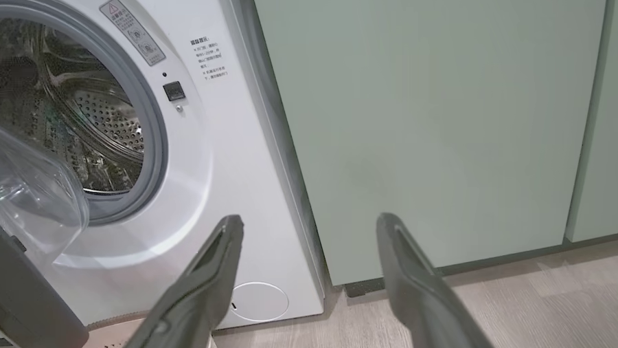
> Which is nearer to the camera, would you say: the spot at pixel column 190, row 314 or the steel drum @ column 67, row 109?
the spot at pixel column 190, row 314
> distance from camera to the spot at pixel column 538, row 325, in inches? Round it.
22 inches
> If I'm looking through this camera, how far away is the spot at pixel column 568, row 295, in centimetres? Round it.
59 centimetres
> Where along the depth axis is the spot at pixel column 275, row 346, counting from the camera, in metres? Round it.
0.64 metres
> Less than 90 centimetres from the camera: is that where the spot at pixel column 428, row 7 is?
yes
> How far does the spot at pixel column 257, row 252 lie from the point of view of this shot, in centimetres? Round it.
56 centimetres
